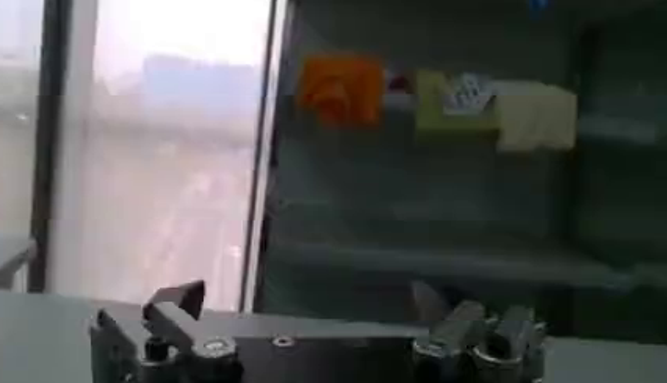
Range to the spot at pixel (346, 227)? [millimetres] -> Estimated at 1369 millimetres.
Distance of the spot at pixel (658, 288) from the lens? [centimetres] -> Its depth is about 130.0 centimetres.
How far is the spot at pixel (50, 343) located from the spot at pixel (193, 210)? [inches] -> Close to 49.2 inches.
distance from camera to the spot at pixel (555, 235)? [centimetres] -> It's about 164.2 centimetres away.
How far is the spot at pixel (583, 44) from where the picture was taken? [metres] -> Roughly 1.593 metres from the viewpoint.
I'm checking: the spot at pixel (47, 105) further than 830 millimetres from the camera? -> Yes
